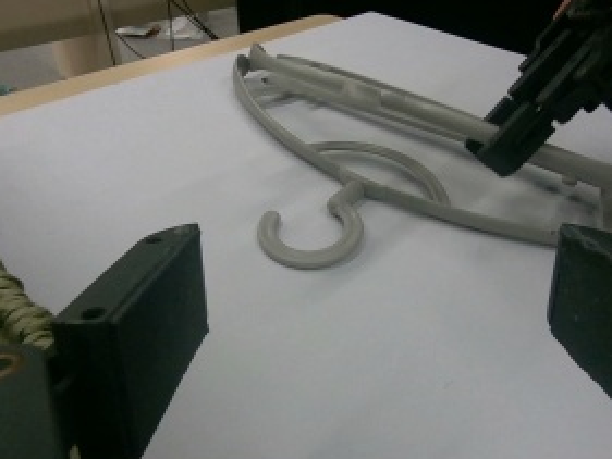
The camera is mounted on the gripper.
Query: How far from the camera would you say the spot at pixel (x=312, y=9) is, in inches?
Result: 54.1 inches.
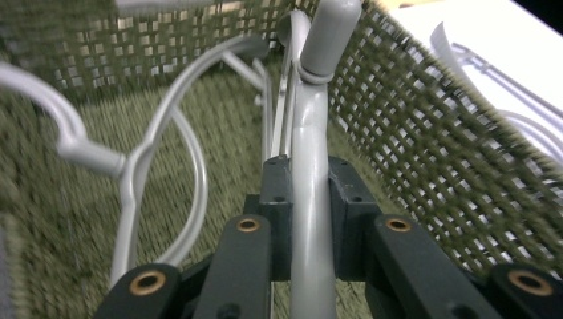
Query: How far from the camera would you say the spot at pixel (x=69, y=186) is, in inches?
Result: 8.2 inches.
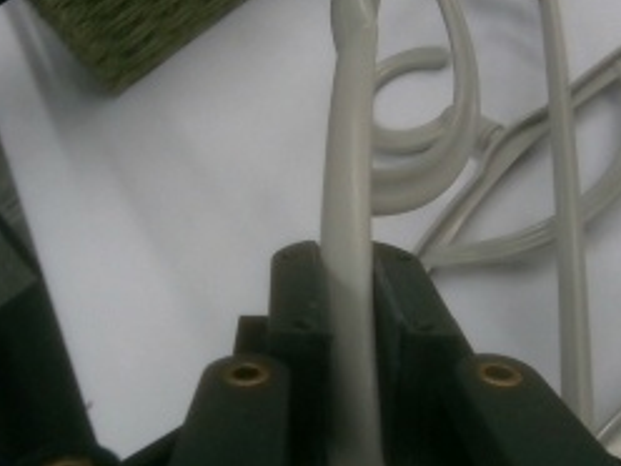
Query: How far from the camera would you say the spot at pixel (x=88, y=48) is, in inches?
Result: 12.6 inches.
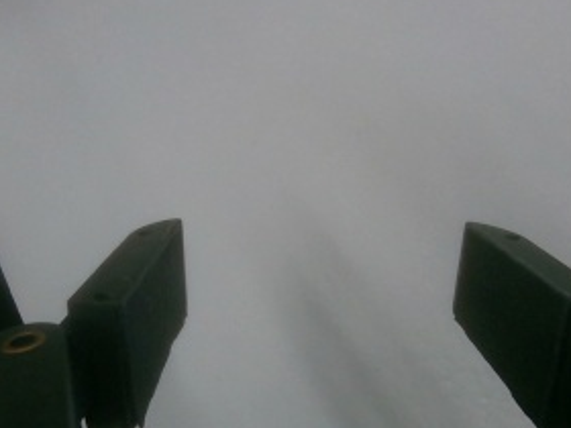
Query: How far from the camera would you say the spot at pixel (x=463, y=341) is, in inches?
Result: 6.4 inches.
